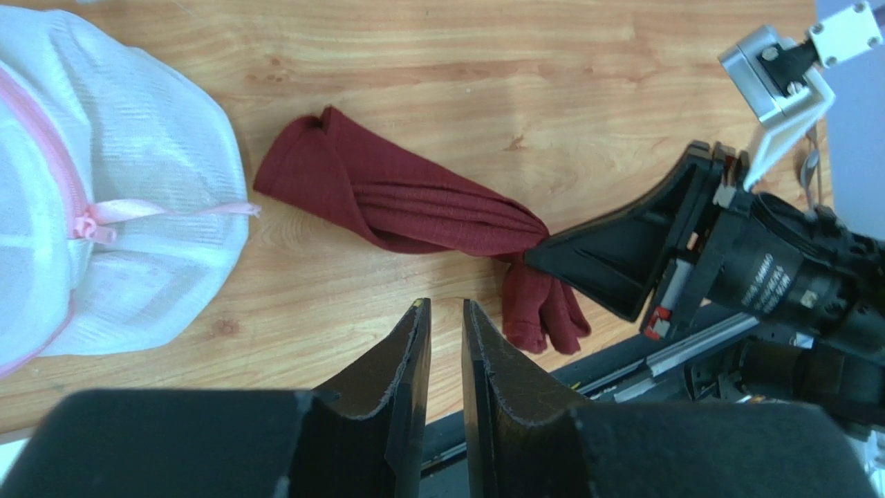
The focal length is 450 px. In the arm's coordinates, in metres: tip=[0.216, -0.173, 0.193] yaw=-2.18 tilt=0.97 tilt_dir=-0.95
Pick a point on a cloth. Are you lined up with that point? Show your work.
Cloth: at (336, 171)
Where the gripper would land if lowered straight down: (333, 284)
Gap right in the image ≈ -0.010 m
Gap up in the image ≈ 0.070 m
Image right, in the arm's axes = (cos(yaw), sin(yaw)) = (cos(-2.18), sin(-2.18)) = (-0.572, -0.820)
Image up, in the arm's axes = (-sin(yaw), cos(yaw)) = (0.820, -0.572)
Move = gap right × image right + gap up × image up = -0.010 × (-0.572, -0.820) + 0.070 × (0.820, -0.572) = (0.063, -0.032) m
Goal = tip + move = (0.216, -0.173) + (0.063, -0.032) = (0.279, -0.205) m
Length of the move = √(0.063² + (-0.032)²) = 0.071 m
Lined up (within 0.02 m)? 0.071 ≥ 0.02, so no
